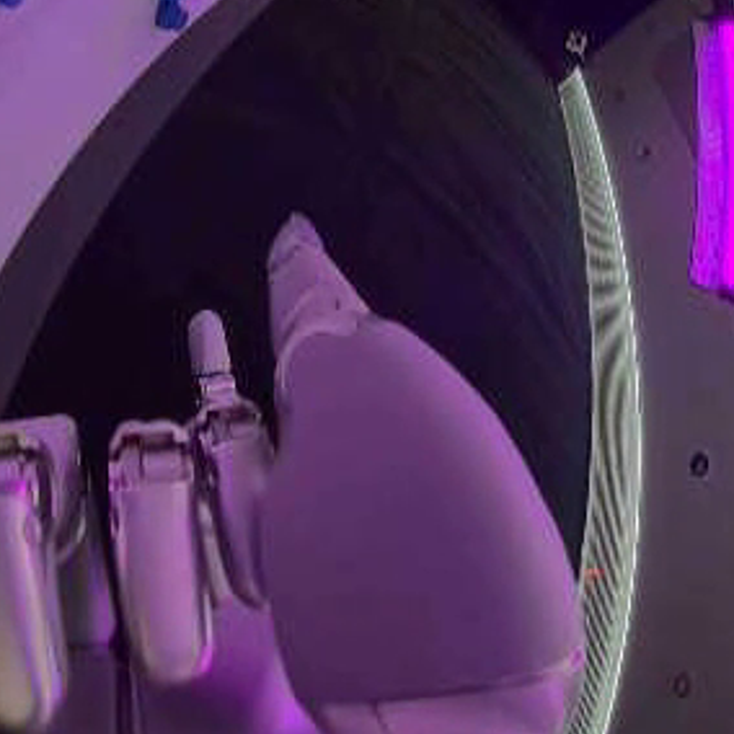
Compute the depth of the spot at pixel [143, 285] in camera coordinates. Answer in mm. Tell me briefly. 284 mm or so.
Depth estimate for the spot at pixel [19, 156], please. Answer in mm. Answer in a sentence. Its depth is about 120 mm.
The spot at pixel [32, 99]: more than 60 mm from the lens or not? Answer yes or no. yes
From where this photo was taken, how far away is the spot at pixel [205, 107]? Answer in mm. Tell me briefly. Looks like 344 mm.
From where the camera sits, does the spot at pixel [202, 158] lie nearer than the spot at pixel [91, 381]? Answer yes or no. no
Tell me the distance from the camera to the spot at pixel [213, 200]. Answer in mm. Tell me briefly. Depth: 336 mm.
